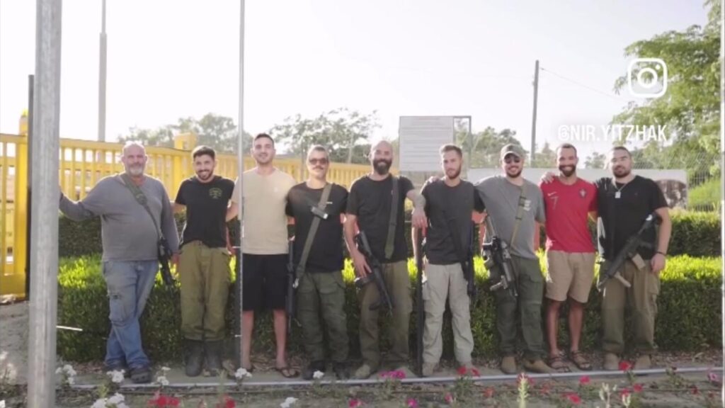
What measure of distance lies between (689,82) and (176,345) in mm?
19285

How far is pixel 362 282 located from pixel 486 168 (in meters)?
12.9

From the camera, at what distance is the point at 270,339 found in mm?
5758

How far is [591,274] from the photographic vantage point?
5586mm

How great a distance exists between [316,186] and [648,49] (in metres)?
19.2

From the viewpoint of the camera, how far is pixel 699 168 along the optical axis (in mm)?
18031

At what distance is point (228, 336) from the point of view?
5730 mm

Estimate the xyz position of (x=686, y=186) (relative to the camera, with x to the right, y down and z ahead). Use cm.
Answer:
(878, -47, 1803)

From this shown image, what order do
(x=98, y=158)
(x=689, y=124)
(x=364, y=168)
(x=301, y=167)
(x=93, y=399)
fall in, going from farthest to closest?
(x=689, y=124) → (x=364, y=168) → (x=301, y=167) → (x=98, y=158) → (x=93, y=399)

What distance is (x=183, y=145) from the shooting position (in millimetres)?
12469

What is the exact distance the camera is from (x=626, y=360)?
19.2 feet

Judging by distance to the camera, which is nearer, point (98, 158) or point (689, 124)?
point (98, 158)

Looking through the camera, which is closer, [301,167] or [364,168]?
[301,167]

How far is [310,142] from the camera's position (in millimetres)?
18953

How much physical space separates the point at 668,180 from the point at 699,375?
549 inches

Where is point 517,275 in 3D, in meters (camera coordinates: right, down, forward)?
(1.27, 0.58, 5.46)

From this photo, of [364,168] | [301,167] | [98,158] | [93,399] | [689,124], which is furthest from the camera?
[689,124]

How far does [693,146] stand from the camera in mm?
20031

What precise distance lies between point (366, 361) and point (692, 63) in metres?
18.9

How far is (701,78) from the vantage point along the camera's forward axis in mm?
20078

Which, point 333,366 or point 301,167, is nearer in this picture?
point 333,366

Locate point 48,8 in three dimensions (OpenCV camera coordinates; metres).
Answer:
(-1.60, -1.00, 3.40)

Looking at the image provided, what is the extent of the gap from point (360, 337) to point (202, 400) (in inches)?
54.5
